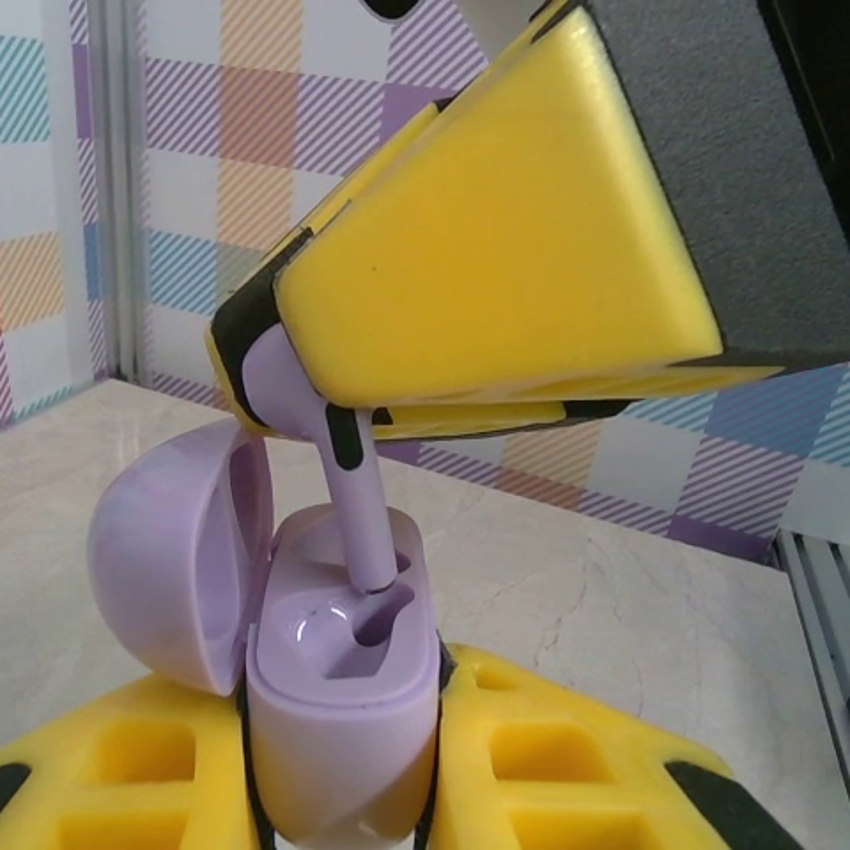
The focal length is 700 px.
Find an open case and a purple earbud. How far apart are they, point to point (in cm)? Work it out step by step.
Open case: at (335, 664), depth ~ 7.3 cm
Purple earbud: at (351, 494), depth ~ 7.6 cm
Offset in the image plane ~ 1.8 cm
Depth offset = 7.6 - 7.3 = 0.3 cm
Straight-line distance = sqrt(offset in the image plane**2 + depth offset**2) = sqrt(1.8**2 + 0.3**2) = 1.8 cm
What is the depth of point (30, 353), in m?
0.733
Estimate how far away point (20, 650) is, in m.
0.429
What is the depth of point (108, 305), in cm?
82.3
